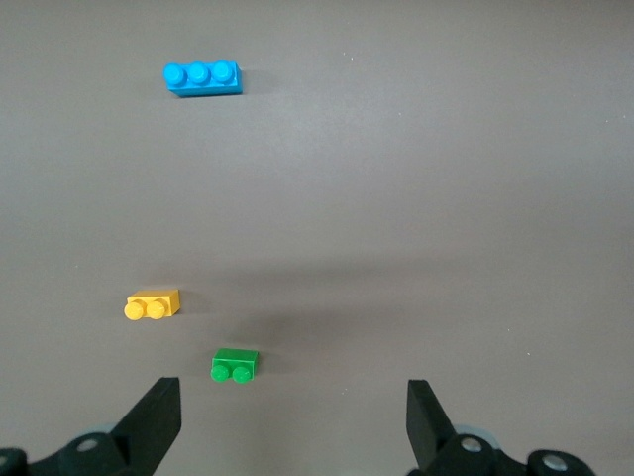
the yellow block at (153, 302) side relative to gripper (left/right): Left
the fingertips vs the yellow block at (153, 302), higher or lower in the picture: Lower
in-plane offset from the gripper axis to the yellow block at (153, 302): Left 23.0 centimetres; down 5.8 centimetres
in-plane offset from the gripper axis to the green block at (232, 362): Left 12.2 centimetres; down 15.3 centimetres
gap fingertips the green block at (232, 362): 44.2 centimetres
